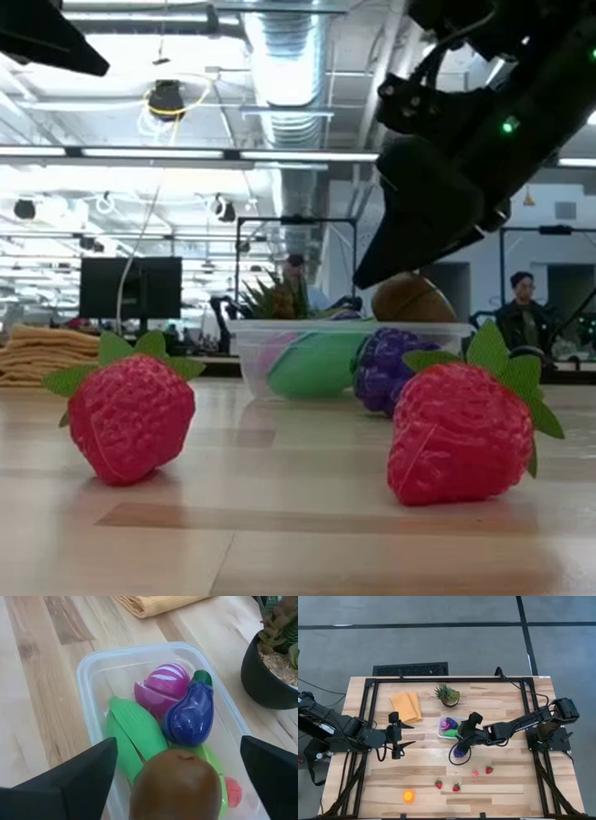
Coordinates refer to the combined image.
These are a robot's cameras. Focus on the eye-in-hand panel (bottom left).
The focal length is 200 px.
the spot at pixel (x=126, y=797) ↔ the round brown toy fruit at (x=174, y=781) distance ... 0.10 m
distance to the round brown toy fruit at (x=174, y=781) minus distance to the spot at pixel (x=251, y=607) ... -0.27 m
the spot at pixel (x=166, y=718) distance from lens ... 0.15 m
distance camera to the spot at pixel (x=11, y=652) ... 0.23 m
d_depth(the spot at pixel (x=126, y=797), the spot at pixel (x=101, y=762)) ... 0.09 m
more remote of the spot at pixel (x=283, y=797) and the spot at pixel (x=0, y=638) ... The spot at pixel (x=0, y=638)
